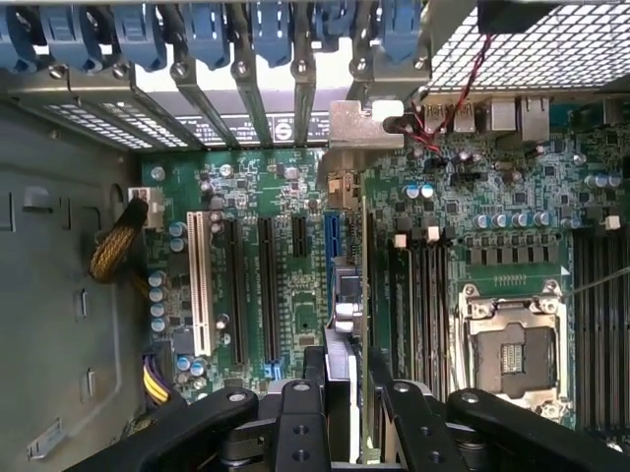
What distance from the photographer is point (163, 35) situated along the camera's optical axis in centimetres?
12.2

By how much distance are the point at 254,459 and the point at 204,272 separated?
13.8 cm

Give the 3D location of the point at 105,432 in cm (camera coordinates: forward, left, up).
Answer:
(19.5, 10.7, -9.8)

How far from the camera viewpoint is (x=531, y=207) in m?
0.250

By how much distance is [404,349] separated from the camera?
0.249m

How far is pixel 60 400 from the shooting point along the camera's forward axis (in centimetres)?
16.0

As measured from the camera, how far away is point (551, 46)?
0.507 ft

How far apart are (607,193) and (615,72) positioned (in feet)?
0.308

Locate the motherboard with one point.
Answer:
[267,197]

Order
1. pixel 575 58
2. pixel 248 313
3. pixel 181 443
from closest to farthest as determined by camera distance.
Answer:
pixel 181 443, pixel 575 58, pixel 248 313

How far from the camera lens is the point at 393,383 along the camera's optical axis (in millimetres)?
122

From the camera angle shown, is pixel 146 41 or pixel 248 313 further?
pixel 248 313

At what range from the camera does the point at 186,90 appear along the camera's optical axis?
136 millimetres

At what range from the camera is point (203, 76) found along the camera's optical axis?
0.131 metres

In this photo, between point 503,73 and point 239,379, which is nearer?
point 503,73

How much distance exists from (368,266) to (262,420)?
0.150m

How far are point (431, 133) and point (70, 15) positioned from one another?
184 millimetres

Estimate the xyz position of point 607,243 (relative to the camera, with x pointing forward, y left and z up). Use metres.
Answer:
(0.252, -0.191, -0.002)
